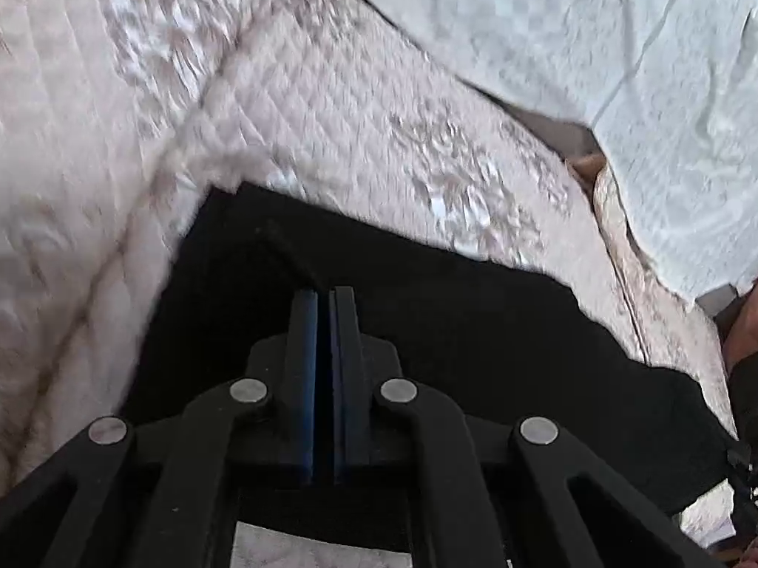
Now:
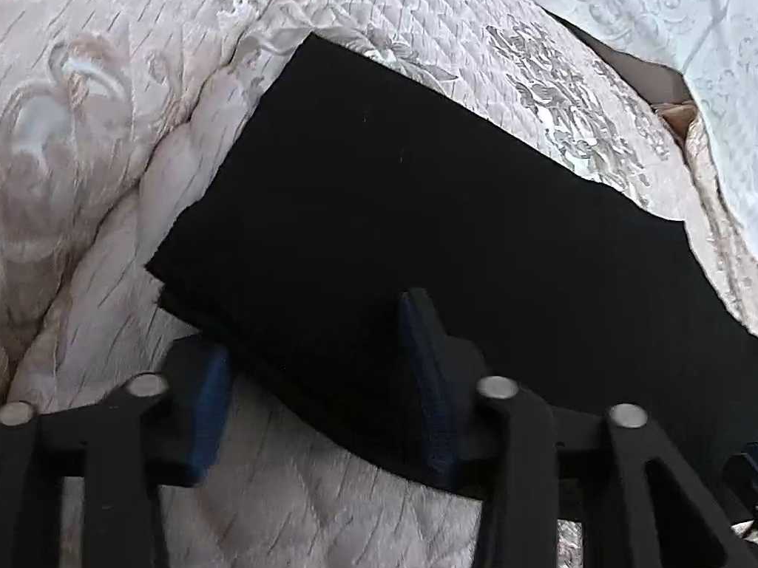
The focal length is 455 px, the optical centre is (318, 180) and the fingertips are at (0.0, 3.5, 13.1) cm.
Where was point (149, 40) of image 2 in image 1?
[82, 191]
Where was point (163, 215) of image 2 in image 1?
[111, 344]
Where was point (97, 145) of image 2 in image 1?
[51, 291]
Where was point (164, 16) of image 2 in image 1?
[93, 162]
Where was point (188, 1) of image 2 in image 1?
[113, 139]
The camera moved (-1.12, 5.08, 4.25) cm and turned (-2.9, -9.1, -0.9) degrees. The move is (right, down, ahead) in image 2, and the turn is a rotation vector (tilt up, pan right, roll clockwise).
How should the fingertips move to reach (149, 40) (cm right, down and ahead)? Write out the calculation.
Same point in image 1: (82, 191)
Lens distortion: too large to triangulate
Depth by eye ≈ 17.6 cm
Right of the camera ≈ -7.1 cm
Down from the camera ≈ -5.9 cm
Offset = (right, down, depth) − fingertips = (-7.1, -5.9, 17.6) − (0.0, 3.5, 13.1) = (-7.1, -9.4, 4.5) cm
If I closed now, would that point be between the fingertips? no
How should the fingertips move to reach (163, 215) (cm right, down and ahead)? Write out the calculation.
Same point in image 1: (111, 344)
Lens distortion: too large to triangulate
Depth by eye ≈ 14.3 cm
Right of the camera ≈ -5.1 cm
Down from the camera ≈ 1.1 cm
Offset = (right, down, depth) − fingertips = (-5.1, 1.1, 14.3) − (0.0, 3.5, 13.1) = (-5.1, -2.4, 1.2) cm
If I closed now, would that point be between the fingertips? no
